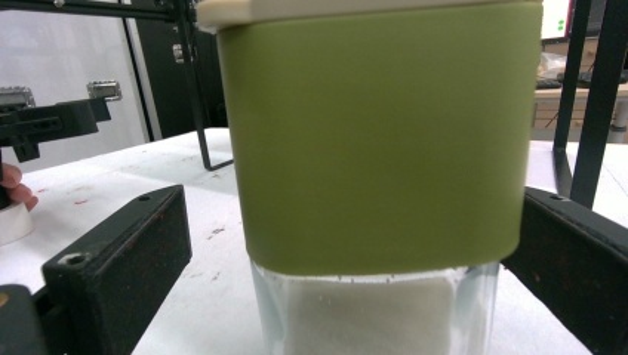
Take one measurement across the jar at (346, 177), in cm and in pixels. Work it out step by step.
True span: about 5.3 cm
Endpoints: (237, 177), (525, 177)
Apparent span = 525 - 237 = 288 px
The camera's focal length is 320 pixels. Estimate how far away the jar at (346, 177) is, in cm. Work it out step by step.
Distance = focal length * true span / apparent span = 320 * 5.3 / 288 = 5.9 cm
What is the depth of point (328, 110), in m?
0.052
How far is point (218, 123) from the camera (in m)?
2.104
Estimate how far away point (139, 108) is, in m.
1.855
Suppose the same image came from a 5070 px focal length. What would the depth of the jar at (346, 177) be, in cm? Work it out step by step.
Distance = focal length * true span / apparent span = 5070 * 5.3 / 288 = 93.3 cm
